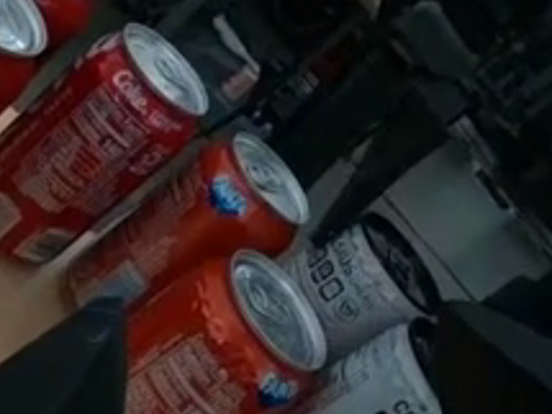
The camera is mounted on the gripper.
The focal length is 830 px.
Input: Work out which of the point at 155,394 and the point at 216,253 is closer to the camera.
Output: Weighing the point at 155,394 against the point at 216,253 for camera distance, the nearer is the point at 155,394.
Input: Estimate the real-world distance between the point at 73,266 and the point at 1,83.
Output: A string stretched from the point at 73,266 to the point at 1,83 would measure 16.2 cm.
Input: is the point at 268,78 more distant from the lens than the point at 1,83
Reply YES or NO.
Output: YES.
Input: Tell me how far into the scene the point at 73,266 sits, measured from the camera.
Output: The range from the camera to the point at 73,266 is 42.7 cm.
Input: What is the distance between the camera and the point at 422,325?
Output: The range from the camera to the point at 422,325 is 33.3 cm.
Input: The point at 42,129 is how far from the camera?
Output: In camera coordinates, the point at 42,129 has a depth of 37.1 cm.
